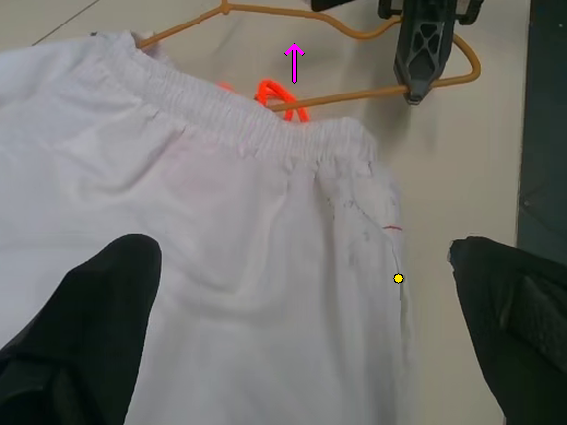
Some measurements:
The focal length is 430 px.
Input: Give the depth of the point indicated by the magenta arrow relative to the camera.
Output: 14.0 in, roughly.
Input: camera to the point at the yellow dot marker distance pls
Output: I'd say 8.0 in.
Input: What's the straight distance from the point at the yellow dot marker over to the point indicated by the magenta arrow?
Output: That's roughly 9.1 in.
